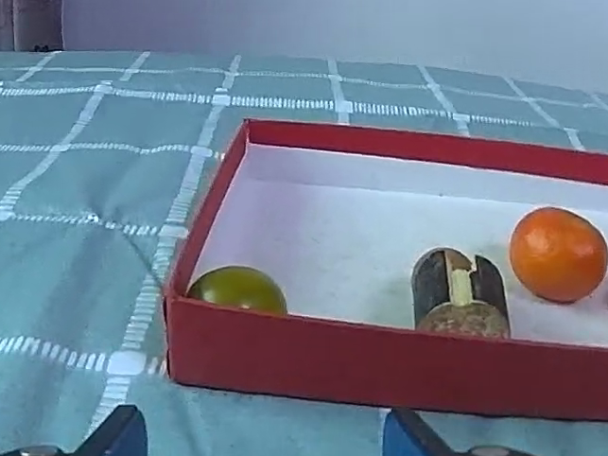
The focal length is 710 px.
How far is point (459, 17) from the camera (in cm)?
110.5
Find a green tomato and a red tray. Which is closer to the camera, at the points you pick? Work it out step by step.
Green tomato: at (236, 284), depth ≈ 23.2 cm
Red tray: at (336, 211), depth ≈ 35.3 cm
Compare the depths: 23.2 < 35.3
Answer: green tomato
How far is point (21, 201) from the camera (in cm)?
34.7
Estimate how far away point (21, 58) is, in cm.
64.8
